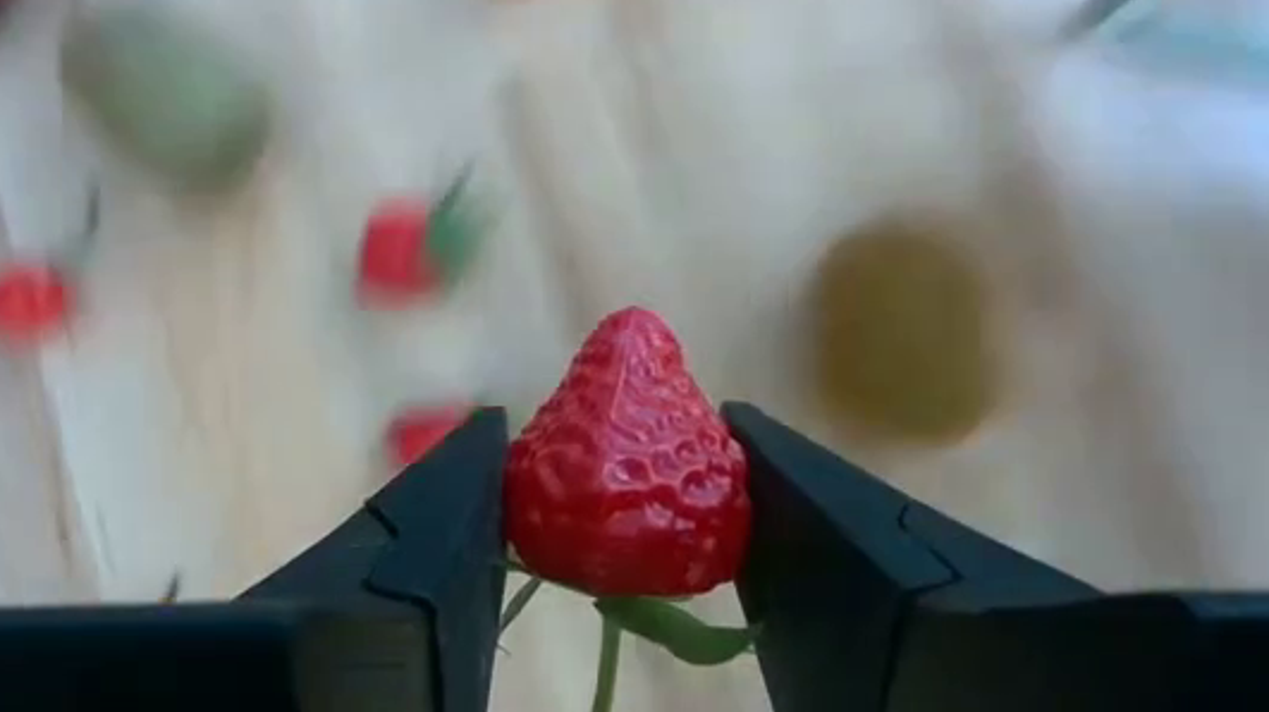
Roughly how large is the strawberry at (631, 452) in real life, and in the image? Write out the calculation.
Real span ≈ 2.8 cm
Edges: (507, 452), (744, 452)
Span in pixels = 744 − 507 = 237 px
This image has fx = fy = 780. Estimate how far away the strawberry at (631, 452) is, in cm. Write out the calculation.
Depth = focal length × real span / span in pixels = 780 × 2.8 / 237 = 9.2 cm
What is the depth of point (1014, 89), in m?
0.279
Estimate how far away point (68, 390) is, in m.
0.264
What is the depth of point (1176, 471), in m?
0.266
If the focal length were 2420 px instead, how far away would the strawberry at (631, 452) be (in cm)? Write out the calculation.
Depth = focal length × real span / span in pixels = 2420 × 2.8 / 237 = 28.6 cm
